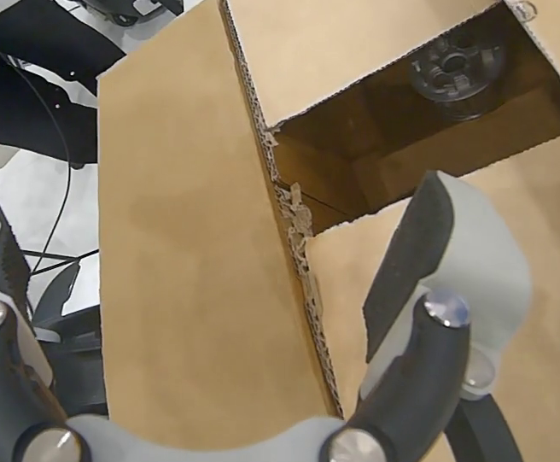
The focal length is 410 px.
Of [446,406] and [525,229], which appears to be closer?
[446,406]

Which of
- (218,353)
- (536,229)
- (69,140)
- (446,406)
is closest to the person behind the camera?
(446,406)

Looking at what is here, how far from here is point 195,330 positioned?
21.8 centimetres

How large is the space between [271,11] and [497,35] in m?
0.137

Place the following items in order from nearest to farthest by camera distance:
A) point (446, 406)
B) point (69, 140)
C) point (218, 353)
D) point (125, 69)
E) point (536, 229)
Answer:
point (446, 406), point (536, 229), point (218, 353), point (125, 69), point (69, 140)

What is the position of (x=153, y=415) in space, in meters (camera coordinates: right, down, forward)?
(-0.066, 0.096, 0.217)

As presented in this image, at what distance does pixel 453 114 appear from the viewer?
30.5 cm

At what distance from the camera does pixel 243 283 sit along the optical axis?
21.1 centimetres

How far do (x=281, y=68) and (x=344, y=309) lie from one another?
128mm

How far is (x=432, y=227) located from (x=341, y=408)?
118 mm

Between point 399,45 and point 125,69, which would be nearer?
point 399,45

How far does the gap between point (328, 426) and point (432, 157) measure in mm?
297

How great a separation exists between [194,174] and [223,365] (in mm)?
103

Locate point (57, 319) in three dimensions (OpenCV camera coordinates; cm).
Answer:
(-48.2, 20.5, 86.2)

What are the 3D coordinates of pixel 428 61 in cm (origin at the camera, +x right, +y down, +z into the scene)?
(9.4, -10.5, 26.4)

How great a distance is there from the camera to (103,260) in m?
0.252

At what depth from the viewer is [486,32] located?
244mm

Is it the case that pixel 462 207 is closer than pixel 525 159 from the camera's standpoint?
Yes

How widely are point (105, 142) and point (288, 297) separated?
172 millimetres

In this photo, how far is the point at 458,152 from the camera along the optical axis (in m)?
0.323

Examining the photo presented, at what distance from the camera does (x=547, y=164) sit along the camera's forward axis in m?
0.165

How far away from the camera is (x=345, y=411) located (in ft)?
0.606

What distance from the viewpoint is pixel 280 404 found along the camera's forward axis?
0.625 ft
